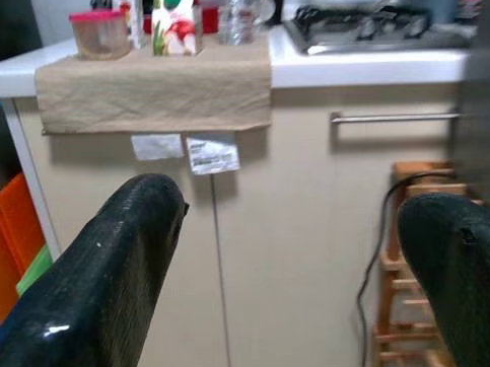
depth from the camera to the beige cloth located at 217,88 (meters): 0.55
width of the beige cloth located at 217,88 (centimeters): 11
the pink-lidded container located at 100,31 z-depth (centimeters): 59
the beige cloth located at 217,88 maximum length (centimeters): 32
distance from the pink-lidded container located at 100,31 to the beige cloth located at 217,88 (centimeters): 20
